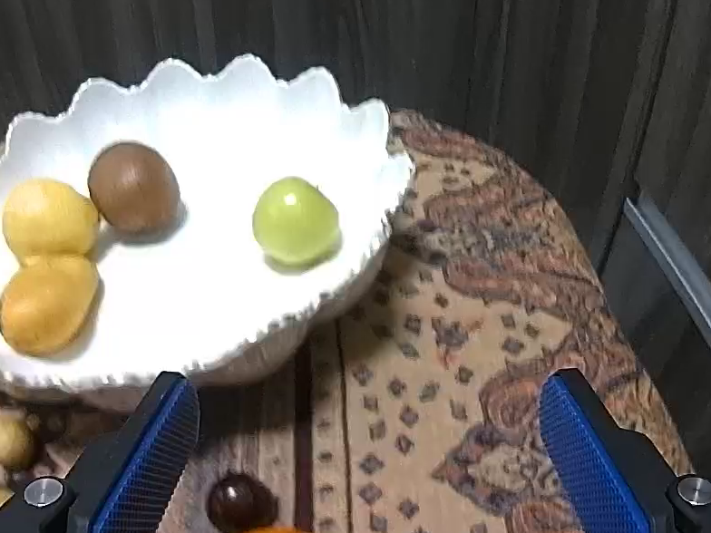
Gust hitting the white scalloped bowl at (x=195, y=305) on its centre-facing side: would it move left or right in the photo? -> Left.
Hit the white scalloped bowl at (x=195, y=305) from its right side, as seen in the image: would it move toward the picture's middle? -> No.
